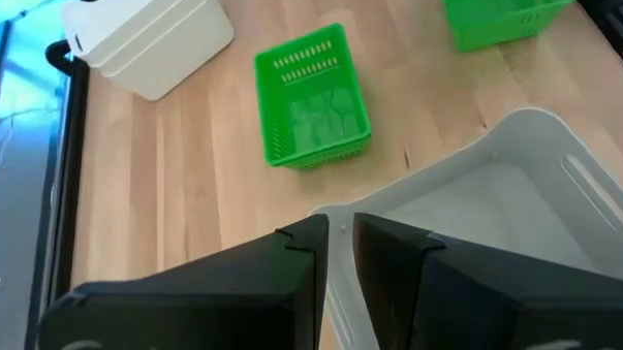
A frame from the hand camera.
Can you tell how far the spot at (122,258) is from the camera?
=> 42.1 centimeters
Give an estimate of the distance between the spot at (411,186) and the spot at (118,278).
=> 37.1 centimeters
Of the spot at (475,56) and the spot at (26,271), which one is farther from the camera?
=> the spot at (26,271)
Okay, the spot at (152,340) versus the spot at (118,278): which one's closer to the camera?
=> the spot at (152,340)
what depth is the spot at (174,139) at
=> 46.0 centimeters
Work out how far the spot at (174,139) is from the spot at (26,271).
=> 173.7 centimeters
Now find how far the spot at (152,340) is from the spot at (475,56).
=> 40.7 centimeters
